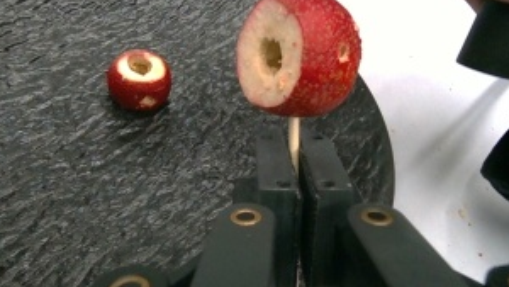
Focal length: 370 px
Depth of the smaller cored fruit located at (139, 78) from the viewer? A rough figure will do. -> roughly 16cm
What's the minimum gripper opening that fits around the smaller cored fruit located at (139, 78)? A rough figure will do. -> roughly 3cm
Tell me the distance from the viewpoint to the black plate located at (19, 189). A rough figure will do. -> roughly 13cm
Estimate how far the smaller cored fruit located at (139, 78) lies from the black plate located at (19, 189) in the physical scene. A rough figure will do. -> roughly 6cm
